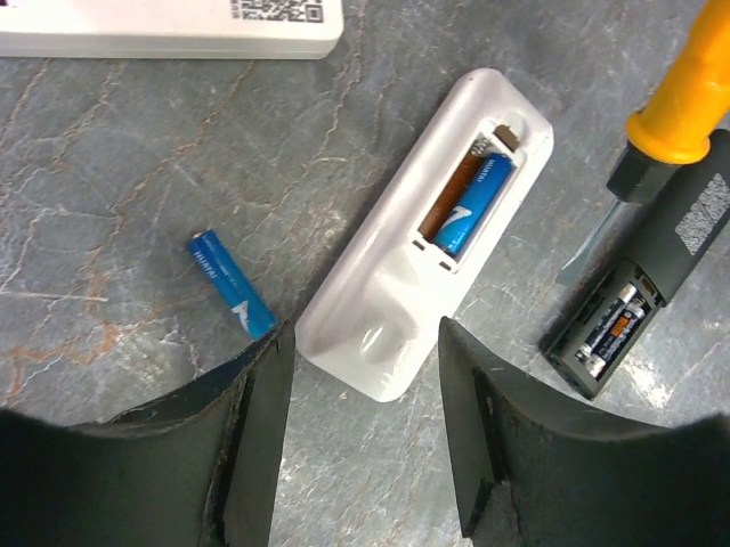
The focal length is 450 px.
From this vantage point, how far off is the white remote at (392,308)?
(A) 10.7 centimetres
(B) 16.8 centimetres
(B) 16.8 centimetres
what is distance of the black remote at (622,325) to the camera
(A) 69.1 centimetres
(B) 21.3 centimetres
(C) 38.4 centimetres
(B) 21.3 centimetres
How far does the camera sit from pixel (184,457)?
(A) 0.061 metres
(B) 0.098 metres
(A) 0.061 metres
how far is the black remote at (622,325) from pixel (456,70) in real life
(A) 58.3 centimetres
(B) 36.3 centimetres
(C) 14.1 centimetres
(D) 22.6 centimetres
(C) 14.1 centimetres
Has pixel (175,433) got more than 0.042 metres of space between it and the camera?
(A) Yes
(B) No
(A) Yes
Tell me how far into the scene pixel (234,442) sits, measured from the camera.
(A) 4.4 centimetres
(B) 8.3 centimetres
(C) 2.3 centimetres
(B) 8.3 centimetres
